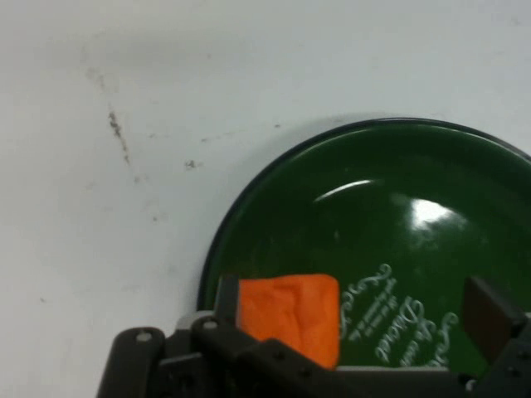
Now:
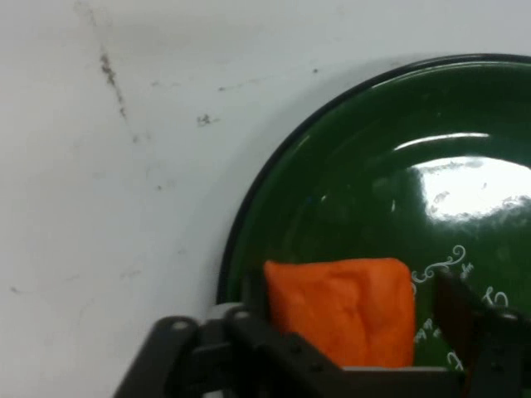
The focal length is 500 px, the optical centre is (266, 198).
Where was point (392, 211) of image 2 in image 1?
[335, 237]
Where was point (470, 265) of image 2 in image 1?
[394, 280]
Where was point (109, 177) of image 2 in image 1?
[114, 211]
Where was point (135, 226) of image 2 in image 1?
[135, 249]
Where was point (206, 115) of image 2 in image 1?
[191, 161]
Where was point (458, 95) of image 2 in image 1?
[383, 148]
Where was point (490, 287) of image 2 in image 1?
[409, 297]
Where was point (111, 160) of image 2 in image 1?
[117, 197]
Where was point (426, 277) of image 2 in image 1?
[360, 288]
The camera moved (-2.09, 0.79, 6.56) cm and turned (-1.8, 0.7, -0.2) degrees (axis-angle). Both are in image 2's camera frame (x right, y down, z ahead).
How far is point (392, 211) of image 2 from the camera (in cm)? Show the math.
Same point in image 1: (335, 237)
Lens distortion: small
Without the rotation = (335, 237) rotated by (1.8, -0.7, 0.2) degrees = (329, 221)
Disparity in x = 329 - 392 = -63 px
Pixels from centre = 329 - 266 = 63 px
Depth = (focal length × move right - pixels from centre × move ahead) / disparity = (500 × (-2.09) - 63 × 6.56) / (-63) = (-1045 - 413.28) / (-63) = -1458.28 / (-63) = 23.1 cm
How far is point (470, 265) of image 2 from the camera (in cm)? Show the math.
Same point in image 1: (394, 280)
Lens distortion: small
Without the rotation = (394, 280) rotated by (1.8, -0.7, 0.2) degrees = (387, 264)
Disparity in x = 387 - 470 = -83 px
Pixels from centre = 387 - 266 = 121 px
Depth = (focal length × move right - pixels from centre × move ahead) / disparity = (500 × (-2.09) - 121 × 6.56) / (-83) = (-1045 - 793.76) / (-83) = -1838.76 / (-83) = 22.2 cm
